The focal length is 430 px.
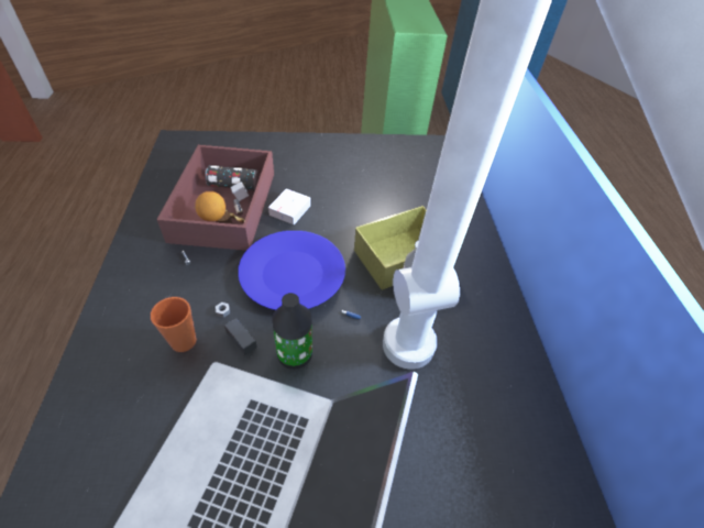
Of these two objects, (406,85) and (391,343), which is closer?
(391,343)

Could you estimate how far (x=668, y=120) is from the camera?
241 mm

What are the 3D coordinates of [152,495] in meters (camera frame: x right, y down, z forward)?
(-0.305, 0.353, 0.657)

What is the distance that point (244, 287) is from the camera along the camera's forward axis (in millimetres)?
918

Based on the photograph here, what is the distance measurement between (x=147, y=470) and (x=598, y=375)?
0.761 meters

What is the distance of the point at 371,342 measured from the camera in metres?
0.871

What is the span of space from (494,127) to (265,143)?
97.6cm

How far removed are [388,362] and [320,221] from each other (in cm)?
42.4

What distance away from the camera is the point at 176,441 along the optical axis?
0.711 meters

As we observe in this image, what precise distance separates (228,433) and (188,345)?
19.6 cm

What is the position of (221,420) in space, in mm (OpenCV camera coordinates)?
(-224, 269, 738)

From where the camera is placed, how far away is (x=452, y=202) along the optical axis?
54.6 cm

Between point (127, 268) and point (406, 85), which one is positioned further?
point (406, 85)

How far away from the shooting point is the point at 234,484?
67.3 cm

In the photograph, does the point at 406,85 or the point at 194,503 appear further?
the point at 406,85

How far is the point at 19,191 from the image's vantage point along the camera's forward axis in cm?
230.4

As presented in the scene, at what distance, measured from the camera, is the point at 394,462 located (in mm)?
536
